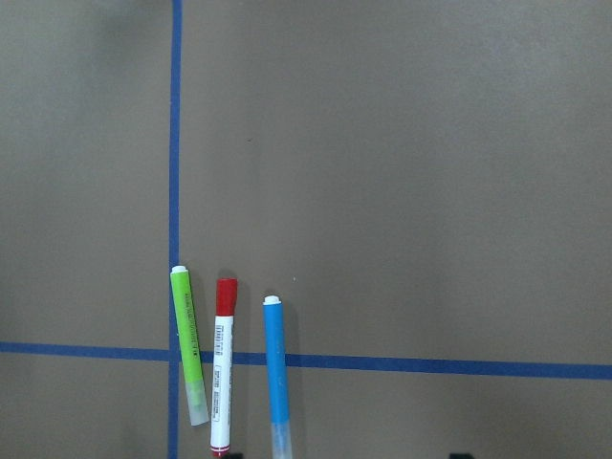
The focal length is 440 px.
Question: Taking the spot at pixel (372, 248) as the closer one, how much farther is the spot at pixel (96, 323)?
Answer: 6.5 cm

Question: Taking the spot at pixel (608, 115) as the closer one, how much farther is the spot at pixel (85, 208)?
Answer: 11.7 cm

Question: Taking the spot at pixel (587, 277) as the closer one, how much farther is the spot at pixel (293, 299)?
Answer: 5.7 cm

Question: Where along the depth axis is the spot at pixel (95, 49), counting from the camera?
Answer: 43.9 cm

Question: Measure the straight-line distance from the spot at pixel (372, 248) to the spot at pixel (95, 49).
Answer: 33.9 cm

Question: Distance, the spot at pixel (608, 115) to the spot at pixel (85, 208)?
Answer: 44.7 cm

